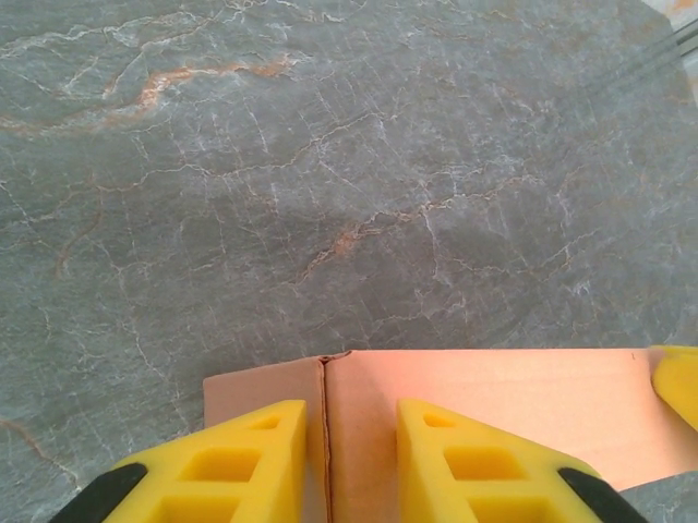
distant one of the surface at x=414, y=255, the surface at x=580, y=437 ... the surface at x=414, y=255
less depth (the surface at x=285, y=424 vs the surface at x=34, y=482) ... the surface at x=285, y=424
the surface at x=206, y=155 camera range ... 20 cm
